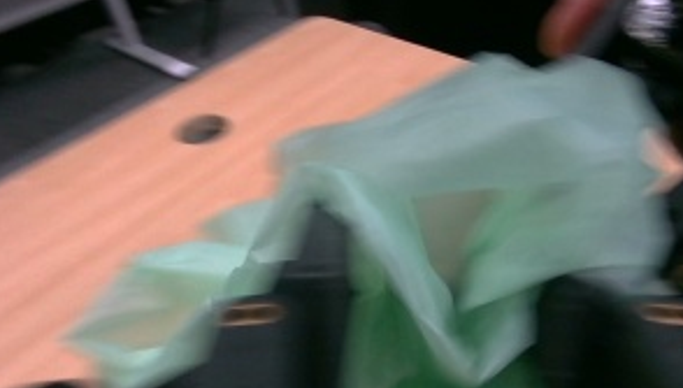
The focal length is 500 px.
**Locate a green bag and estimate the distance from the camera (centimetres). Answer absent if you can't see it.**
x=479, y=194, 10.1 cm

